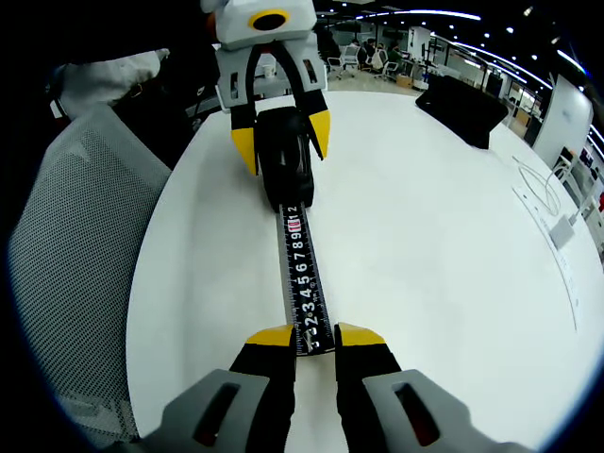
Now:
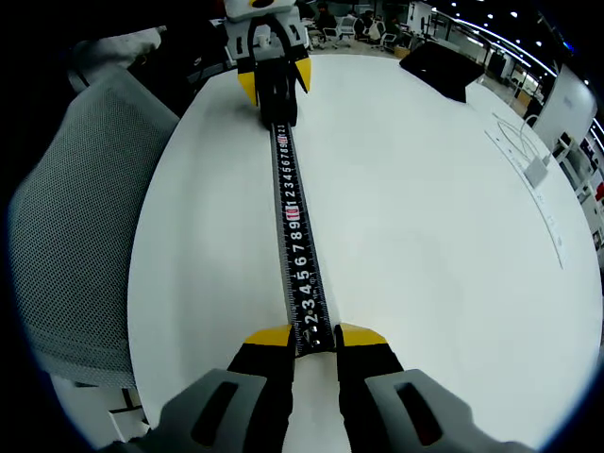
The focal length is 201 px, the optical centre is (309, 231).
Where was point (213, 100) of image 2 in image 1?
[210, 150]
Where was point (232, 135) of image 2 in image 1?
[229, 214]
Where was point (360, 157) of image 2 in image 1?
[392, 261]
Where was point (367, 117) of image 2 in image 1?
[396, 190]
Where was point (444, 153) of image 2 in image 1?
[479, 235]
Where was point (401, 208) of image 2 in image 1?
[436, 331]
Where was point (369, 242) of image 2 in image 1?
hidden
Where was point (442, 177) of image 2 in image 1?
[478, 274]
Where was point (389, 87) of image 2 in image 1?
[411, 137]
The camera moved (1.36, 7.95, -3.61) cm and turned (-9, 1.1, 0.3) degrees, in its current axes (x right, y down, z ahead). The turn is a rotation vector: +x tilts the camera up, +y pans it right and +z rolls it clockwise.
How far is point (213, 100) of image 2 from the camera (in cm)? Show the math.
Same point in image 1: (210, 150)
Lens distortion: too large to triangulate
Depth ≈ 30.6 cm
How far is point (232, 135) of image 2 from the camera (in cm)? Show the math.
Same point in image 1: (229, 214)
Lens distortion: too large to triangulate
Depth ≈ 23.2 cm
